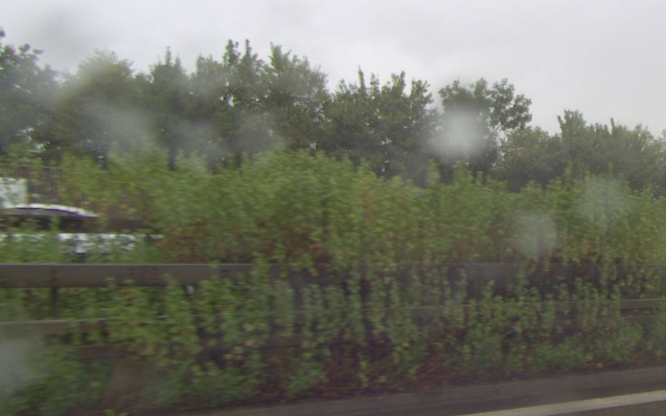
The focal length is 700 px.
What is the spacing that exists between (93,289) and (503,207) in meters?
4.21

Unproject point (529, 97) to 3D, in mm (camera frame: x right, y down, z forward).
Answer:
(8978, -4911, 31294)

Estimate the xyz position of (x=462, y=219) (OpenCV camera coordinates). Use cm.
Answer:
(134, 11, 715)

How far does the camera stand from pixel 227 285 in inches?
243

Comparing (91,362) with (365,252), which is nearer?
(91,362)

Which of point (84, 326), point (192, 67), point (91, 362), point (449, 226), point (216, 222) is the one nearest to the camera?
point (84, 326)

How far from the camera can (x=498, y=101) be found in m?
31.8

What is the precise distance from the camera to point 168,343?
5.89 metres

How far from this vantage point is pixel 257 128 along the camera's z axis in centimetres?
2890

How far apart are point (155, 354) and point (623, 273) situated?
5.08 meters

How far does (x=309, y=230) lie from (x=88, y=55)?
24685mm

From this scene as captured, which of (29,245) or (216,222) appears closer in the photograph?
(216,222)

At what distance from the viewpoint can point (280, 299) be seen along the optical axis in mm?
6107

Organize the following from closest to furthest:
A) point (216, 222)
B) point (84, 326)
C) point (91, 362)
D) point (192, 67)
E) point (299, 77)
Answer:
point (84, 326), point (91, 362), point (216, 222), point (192, 67), point (299, 77)

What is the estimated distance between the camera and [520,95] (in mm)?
31375

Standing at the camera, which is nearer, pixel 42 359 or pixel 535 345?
pixel 42 359

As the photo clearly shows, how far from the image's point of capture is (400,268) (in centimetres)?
690

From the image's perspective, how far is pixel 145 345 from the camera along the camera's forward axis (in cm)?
567

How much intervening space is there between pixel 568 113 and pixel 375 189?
106 ft

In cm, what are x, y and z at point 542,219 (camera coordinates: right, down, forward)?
(230, 11, 743)

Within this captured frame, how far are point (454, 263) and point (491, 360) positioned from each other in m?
1.02

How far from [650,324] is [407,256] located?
10.7 ft

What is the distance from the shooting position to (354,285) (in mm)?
6610
